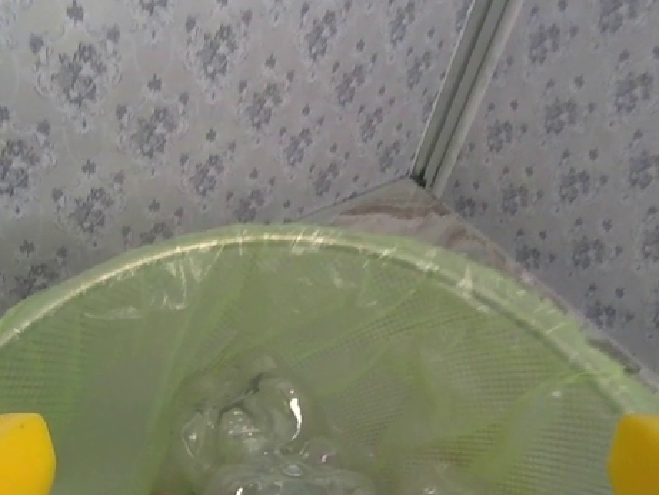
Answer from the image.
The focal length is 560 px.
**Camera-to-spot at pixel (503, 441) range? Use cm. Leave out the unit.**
25.6

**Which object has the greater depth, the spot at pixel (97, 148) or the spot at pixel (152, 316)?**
spot at pixel (97, 148)

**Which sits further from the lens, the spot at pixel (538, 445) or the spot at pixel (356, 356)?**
spot at pixel (356, 356)

